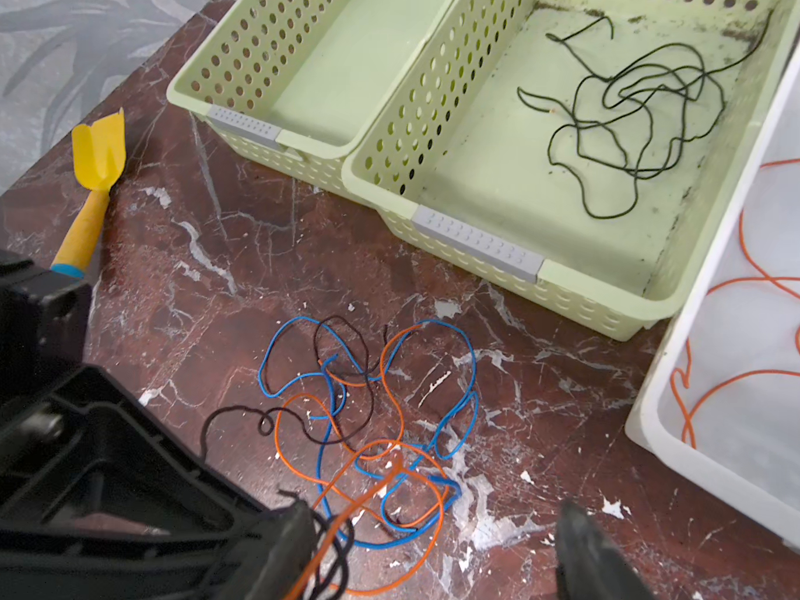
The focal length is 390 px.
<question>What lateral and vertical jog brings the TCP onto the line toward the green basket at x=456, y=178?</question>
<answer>right 2 centimeters; up 2 centimeters</answer>
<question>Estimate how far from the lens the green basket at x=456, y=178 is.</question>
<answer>33 centimeters</answer>
